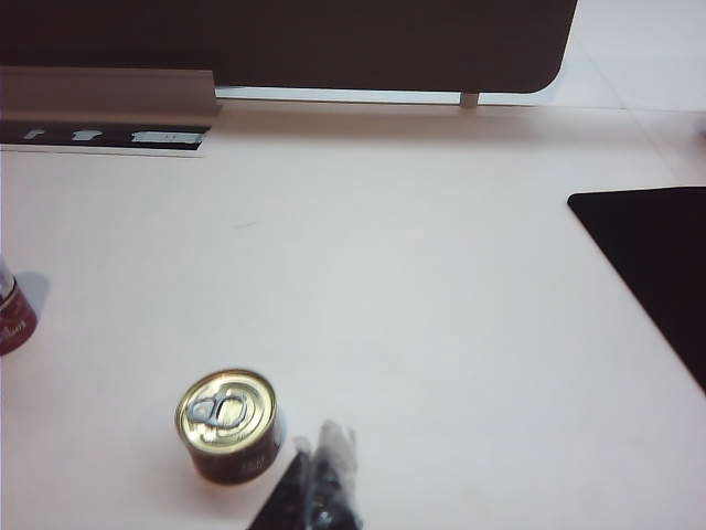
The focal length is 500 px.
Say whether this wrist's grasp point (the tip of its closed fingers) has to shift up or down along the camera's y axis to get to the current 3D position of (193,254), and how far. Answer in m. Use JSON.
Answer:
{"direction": "up", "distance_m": 0.045}

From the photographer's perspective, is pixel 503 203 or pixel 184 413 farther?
pixel 503 203

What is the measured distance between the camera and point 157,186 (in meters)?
0.516

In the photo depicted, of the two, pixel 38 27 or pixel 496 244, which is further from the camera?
pixel 38 27

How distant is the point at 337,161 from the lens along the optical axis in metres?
0.554

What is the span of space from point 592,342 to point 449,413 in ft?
0.407

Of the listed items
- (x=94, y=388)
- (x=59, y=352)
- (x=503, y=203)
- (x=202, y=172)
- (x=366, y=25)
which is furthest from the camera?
(x=366, y=25)

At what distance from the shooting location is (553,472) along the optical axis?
11.27 inches

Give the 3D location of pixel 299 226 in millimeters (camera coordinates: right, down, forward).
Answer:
(-55, -34, 464)

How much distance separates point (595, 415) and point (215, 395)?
9.08 inches

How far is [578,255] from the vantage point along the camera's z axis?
0.433 meters

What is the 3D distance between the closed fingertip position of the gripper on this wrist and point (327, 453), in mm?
213

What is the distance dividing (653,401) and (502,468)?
115mm

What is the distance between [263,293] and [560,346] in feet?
0.740

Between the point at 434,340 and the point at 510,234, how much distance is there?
0.491ft

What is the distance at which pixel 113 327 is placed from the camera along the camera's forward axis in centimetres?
37.1

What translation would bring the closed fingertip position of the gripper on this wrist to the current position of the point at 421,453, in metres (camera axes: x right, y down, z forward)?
(0.046, 0.074, 0.199)

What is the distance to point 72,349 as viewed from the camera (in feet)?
1.165

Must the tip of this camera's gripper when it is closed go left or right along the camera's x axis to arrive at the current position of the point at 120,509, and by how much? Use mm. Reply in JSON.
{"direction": "left", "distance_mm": 119}

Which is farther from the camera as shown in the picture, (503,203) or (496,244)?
(503,203)

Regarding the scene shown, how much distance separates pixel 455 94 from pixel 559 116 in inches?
5.52

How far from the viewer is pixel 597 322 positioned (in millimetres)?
373

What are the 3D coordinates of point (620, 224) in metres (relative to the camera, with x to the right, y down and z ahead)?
(0.241, -0.036, 0.464)

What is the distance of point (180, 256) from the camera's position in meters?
0.432

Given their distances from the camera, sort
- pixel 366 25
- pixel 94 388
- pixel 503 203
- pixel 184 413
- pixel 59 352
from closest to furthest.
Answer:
1. pixel 184 413
2. pixel 94 388
3. pixel 59 352
4. pixel 503 203
5. pixel 366 25

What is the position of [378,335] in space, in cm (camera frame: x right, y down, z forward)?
(1.4, 5.2, 36.4)

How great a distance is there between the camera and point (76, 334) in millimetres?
366
